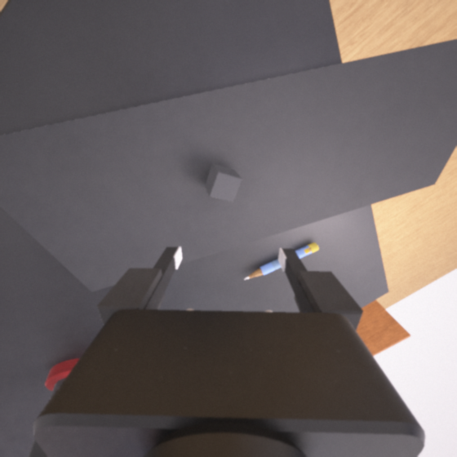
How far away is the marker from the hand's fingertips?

203 millimeters

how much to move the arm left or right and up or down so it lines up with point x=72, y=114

Left by 134 millimeters, up by 107 millimeters

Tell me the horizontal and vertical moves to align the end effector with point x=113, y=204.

Left by 130 millimeters, up by 24 millimeters

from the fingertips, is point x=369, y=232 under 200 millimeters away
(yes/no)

No

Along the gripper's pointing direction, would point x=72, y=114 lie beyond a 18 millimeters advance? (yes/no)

Yes

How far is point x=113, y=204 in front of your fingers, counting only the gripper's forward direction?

65 millimeters

